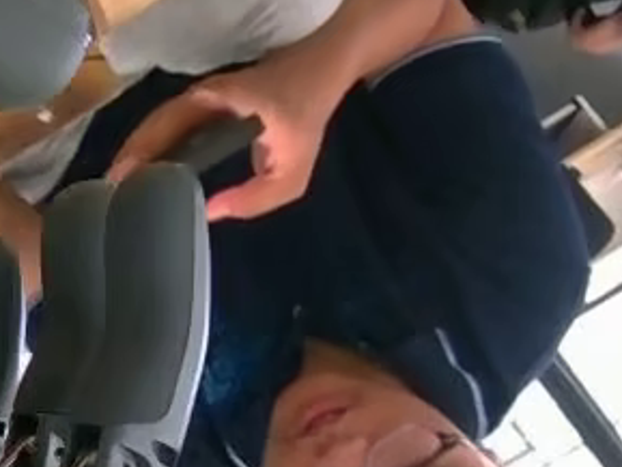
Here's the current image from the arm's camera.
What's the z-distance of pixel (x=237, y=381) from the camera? 27.9 inches
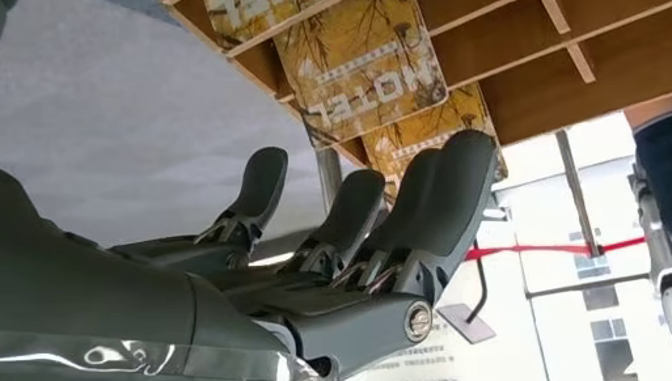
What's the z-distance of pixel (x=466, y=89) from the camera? 7.3 inches
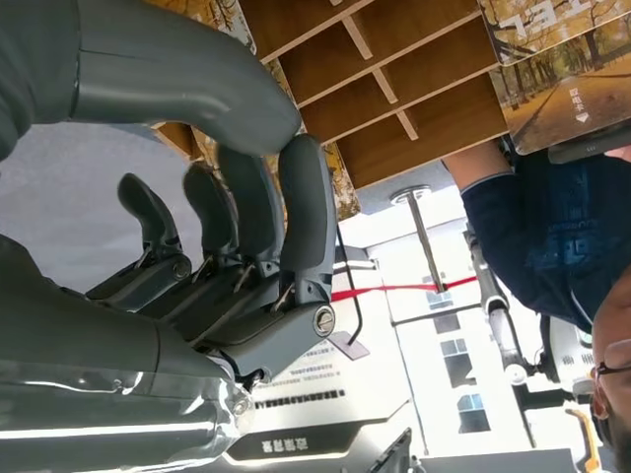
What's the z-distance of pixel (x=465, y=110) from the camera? 7.2 inches
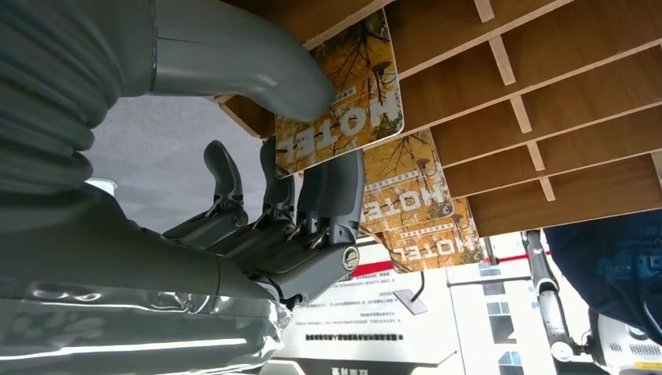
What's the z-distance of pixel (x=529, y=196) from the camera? 6.1 inches
